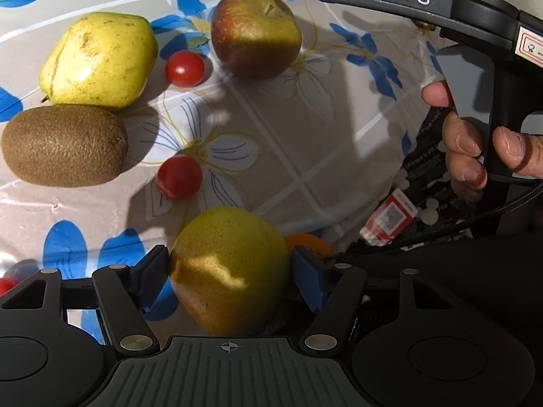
Question: How wide does the hand have to open to take the yellow-green pear near (x=229, y=270)? Answer in inches.
Answer: 2.1 inches

Question: What's the 3D distance the reddish apple near (x=255, y=34) to the yellow-green pear near (x=229, y=270)? Answer in inches.
Answer: 5.8 inches

Question: Which lies at a shorter distance from the camera: the kiwi near (x=64, y=146) or the reddish apple near (x=255, y=34)?
Answer: the kiwi

Question: closest to cam between the flowered tablecloth near (x=290, y=160) and the yellow-green pear near (x=229, y=270)?
Answer: the yellow-green pear

